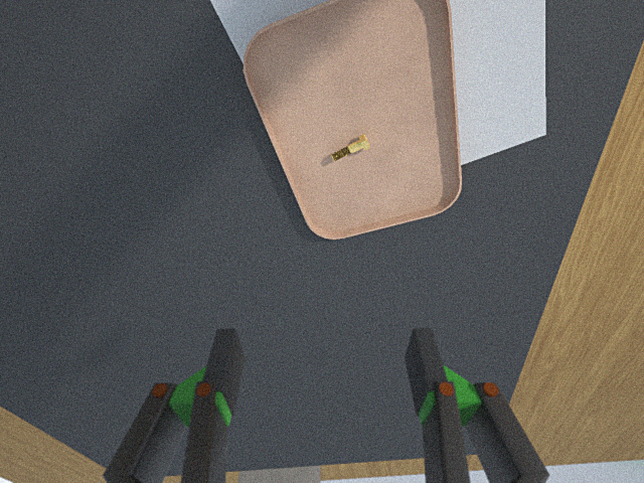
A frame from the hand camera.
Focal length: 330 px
What's the straight distance from the bolt @ (x=351, y=148) over to the tray @ (x=354, y=93)? Roughly is fine. Tell me briefly.
Around 6 centimetres.
Estimate, in the real 3D scene, the distance from the surface at (x=590, y=344) to the surface at (x=610, y=287). Roughly is fine. Tell me briefly.
Somewhere around 58 centimetres.
Are the camera and the bolt @ (x=351, y=148) separated by more than 80 centimetres?
no
